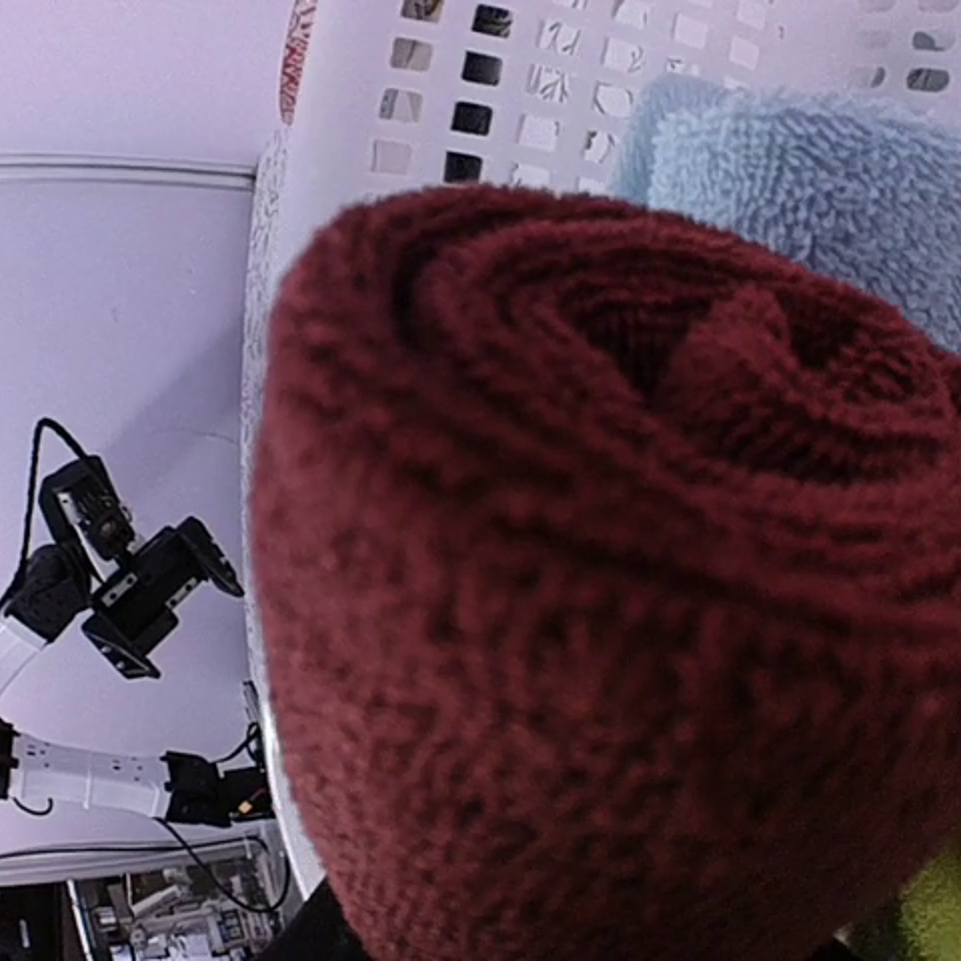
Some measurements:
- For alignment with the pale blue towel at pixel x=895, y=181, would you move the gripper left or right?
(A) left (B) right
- (B) right
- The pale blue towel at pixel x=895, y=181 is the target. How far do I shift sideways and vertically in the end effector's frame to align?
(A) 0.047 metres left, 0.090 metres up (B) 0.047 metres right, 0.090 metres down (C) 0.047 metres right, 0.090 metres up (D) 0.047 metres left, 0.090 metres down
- (C) 0.047 metres right, 0.090 metres up
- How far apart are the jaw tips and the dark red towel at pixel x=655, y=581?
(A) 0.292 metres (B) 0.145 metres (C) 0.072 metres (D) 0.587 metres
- (C) 0.072 metres
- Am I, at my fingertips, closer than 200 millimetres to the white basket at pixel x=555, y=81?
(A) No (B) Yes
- (B) Yes
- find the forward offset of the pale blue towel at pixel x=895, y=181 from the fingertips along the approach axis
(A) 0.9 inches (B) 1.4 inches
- (A) 0.9 inches
